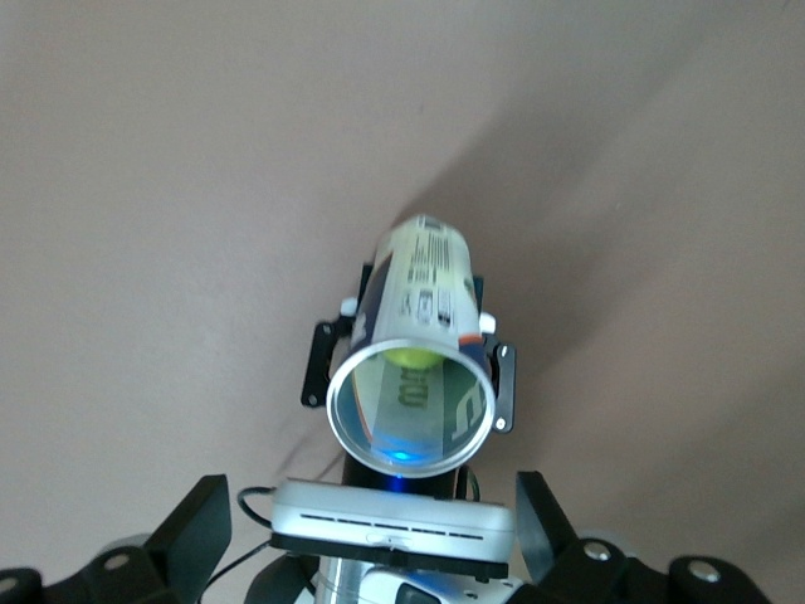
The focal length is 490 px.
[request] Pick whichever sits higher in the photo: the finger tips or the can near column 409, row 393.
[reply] the can near column 409, row 393
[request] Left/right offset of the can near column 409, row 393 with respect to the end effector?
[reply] 0.6 inches to the right
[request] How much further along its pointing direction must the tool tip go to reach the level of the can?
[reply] 4.8 inches
